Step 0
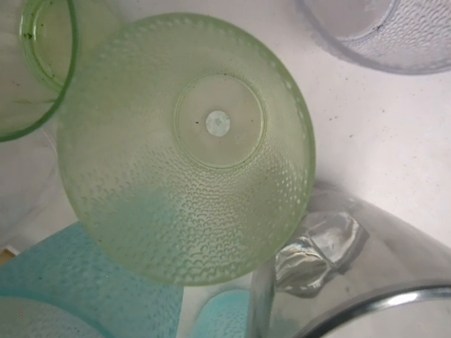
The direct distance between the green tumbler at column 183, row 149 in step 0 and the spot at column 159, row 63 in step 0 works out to one inch.
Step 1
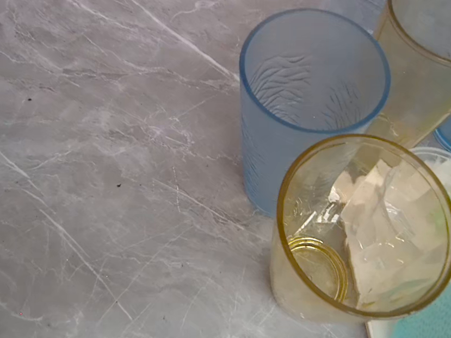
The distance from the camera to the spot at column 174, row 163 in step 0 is four inches.
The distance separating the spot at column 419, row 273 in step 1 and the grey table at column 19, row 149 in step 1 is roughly thirteen inches.
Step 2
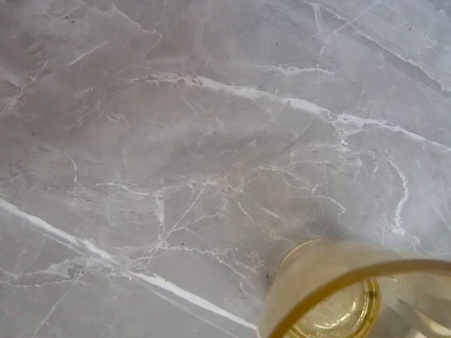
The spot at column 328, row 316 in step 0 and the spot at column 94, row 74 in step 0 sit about three inches from each other.
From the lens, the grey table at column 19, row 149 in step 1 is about thirteen inches away.
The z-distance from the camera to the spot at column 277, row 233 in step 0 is four inches.
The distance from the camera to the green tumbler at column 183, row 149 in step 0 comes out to four inches.
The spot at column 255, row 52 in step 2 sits nine inches from the camera.
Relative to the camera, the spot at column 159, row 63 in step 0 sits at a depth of four inches.
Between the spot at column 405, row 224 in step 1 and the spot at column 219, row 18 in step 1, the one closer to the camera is the spot at column 405, row 224 in step 1.
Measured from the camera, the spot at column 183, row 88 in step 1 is fifteen inches away.
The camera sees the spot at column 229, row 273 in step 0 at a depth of five inches.
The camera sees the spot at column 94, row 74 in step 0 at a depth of four inches.
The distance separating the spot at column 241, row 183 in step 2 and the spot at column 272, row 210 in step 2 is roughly one inch.
